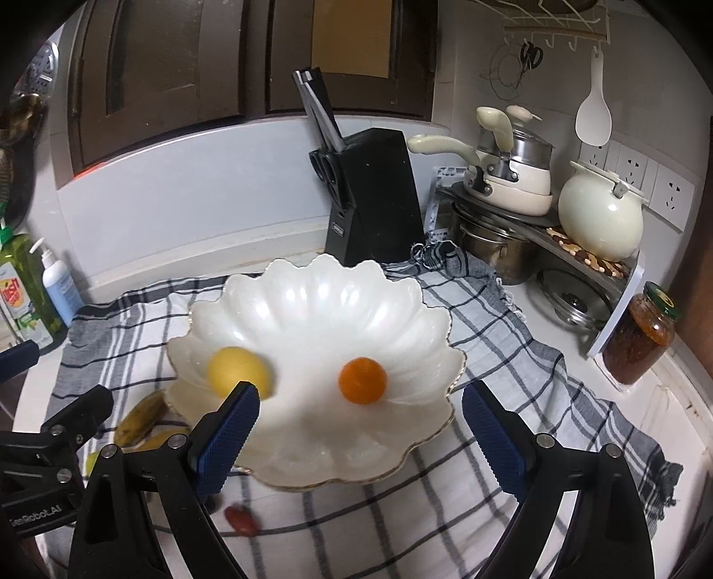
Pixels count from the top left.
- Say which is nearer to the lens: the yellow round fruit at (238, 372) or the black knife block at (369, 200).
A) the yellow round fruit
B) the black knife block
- A
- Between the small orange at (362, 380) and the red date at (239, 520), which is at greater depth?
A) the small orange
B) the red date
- A
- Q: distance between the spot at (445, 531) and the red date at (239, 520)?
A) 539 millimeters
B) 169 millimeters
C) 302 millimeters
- B
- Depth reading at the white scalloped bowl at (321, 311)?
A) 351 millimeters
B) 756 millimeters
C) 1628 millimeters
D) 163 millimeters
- A
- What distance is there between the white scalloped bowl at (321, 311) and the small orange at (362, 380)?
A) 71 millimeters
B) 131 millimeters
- B
